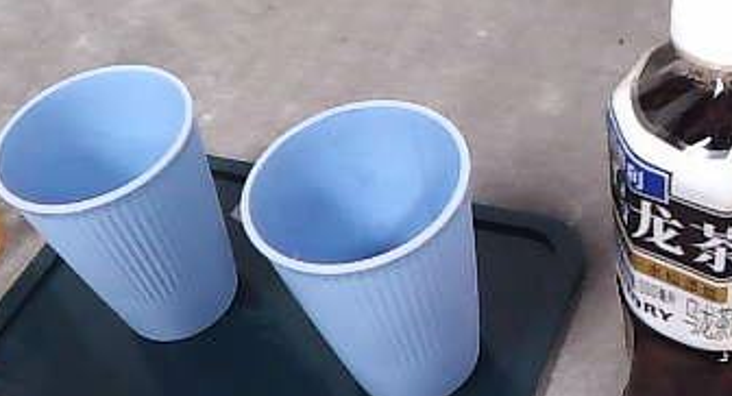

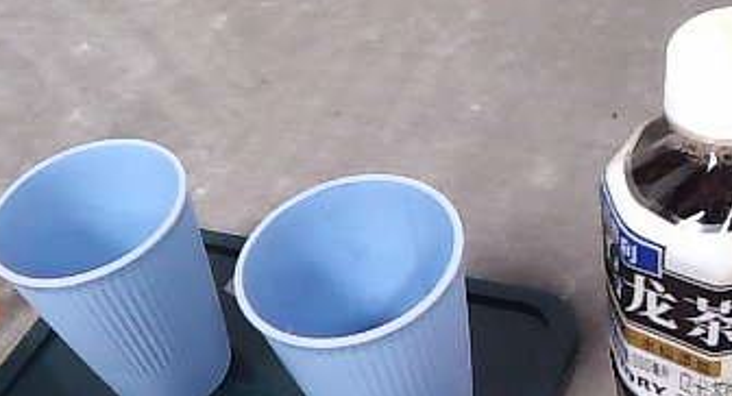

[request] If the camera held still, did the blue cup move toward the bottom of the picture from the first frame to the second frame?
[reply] yes
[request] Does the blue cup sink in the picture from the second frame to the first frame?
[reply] no
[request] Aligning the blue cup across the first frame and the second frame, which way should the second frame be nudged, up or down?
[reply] up
